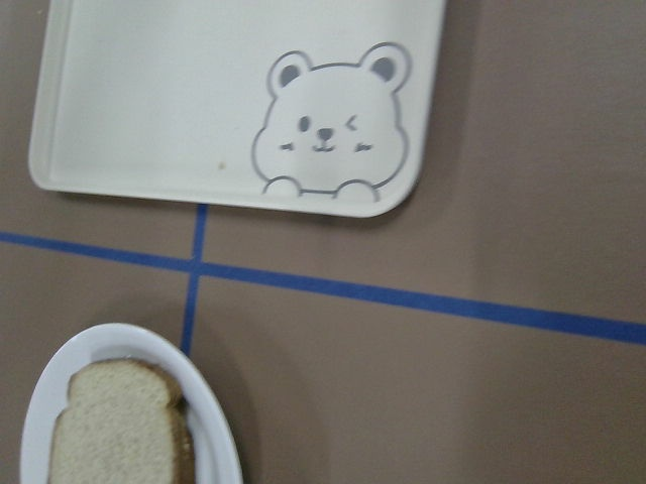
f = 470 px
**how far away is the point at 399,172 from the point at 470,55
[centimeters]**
8 centimeters

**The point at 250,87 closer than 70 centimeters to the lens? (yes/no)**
yes

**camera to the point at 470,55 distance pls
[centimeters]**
28 centimeters

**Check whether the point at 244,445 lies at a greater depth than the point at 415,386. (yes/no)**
yes

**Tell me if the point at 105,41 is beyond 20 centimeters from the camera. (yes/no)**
yes

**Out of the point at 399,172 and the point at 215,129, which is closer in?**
the point at 399,172

